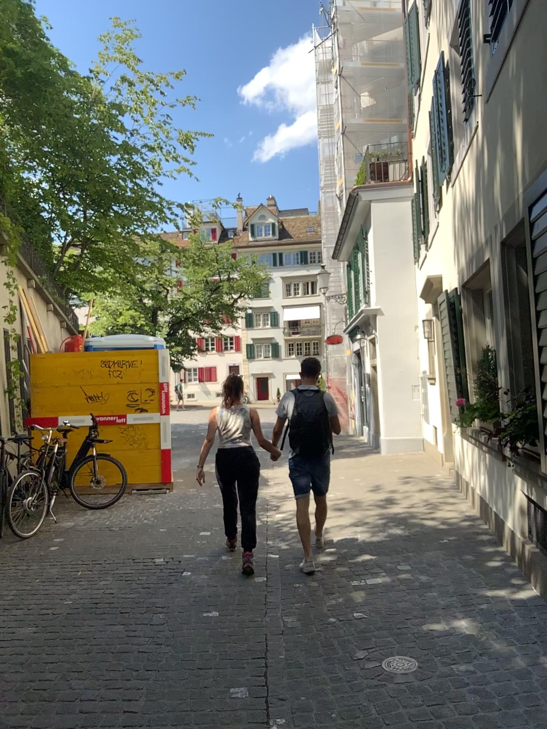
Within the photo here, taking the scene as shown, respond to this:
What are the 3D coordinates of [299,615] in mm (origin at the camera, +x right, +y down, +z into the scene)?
(158, 1630, 3943)

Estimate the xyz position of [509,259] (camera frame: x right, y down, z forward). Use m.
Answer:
(1.65, -0.72, 4.28)

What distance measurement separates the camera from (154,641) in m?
3.61

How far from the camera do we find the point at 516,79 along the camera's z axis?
378 centimetres

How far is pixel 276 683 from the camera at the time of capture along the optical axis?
3074 mm

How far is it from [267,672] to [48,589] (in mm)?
2171

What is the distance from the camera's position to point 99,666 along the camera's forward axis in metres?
3.30

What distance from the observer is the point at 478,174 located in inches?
193

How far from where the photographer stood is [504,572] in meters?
4.34

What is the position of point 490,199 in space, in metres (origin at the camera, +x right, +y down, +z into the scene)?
(1.61, -1.22, 4.56)

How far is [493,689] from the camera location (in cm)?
283

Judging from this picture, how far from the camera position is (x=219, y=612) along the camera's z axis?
4043 mm

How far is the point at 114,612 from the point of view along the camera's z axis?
161 inches

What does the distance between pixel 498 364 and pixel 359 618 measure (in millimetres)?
2235

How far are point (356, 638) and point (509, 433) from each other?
169cm
